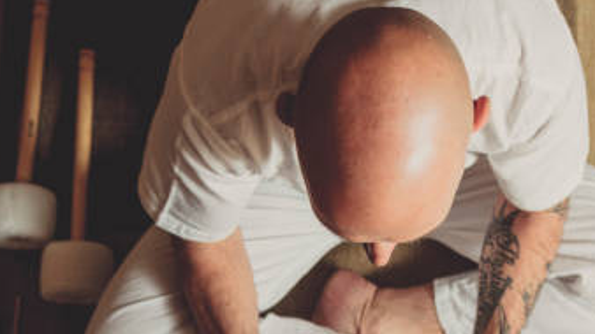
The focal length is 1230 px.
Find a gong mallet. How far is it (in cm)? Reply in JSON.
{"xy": [78, 254], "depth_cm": 159.1}
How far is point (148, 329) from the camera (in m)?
1.452
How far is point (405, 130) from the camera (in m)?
1.068
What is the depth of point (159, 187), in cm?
131.2
